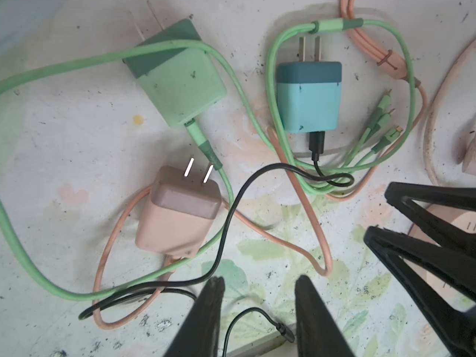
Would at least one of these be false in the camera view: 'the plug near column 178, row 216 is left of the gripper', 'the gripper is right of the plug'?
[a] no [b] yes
a
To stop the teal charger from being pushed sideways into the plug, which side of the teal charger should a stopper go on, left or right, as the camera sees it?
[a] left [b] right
a
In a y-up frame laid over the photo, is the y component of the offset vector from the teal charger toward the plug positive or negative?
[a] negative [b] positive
a
